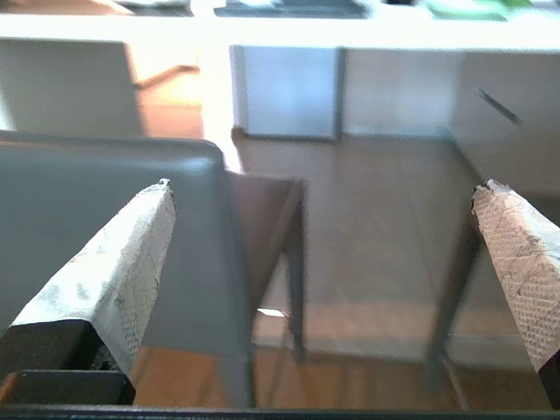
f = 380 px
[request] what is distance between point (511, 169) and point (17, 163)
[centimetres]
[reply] Approx. 168.7 cm.
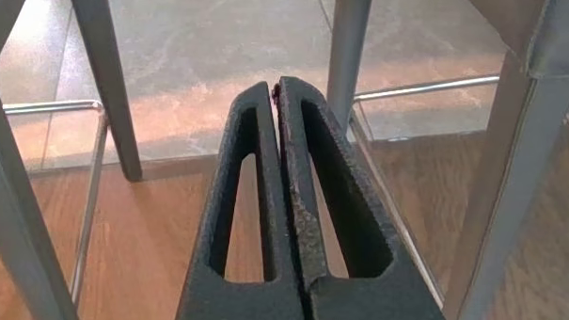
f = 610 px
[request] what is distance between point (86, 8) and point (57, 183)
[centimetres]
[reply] Approx. 39.7 cm.
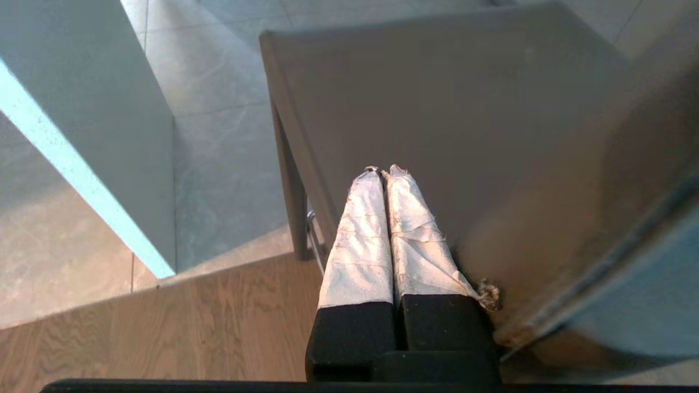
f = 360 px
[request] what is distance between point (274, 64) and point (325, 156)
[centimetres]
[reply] Approx. 14.9 cm.
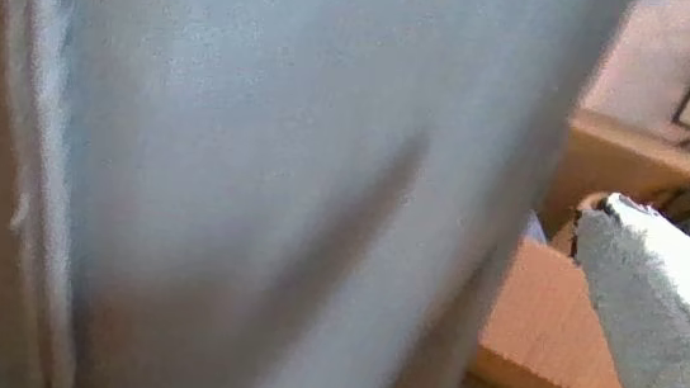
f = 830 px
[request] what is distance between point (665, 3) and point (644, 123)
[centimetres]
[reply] Approx. 14.6 cm.
